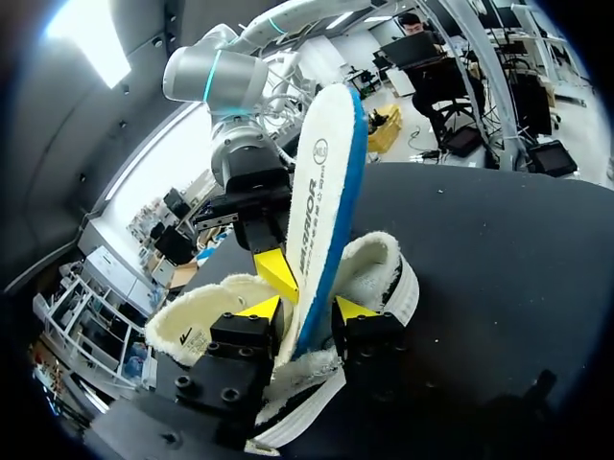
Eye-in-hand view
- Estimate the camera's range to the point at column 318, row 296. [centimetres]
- about 8.7 centimetres
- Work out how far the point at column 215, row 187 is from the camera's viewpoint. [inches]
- about 157.4 inches
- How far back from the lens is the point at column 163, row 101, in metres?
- about 2.809 metres
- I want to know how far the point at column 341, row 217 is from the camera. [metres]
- about 0.069 metres
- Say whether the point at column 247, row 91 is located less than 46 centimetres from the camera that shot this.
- yes
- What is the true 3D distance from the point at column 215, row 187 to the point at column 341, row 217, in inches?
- about 176.9 inches
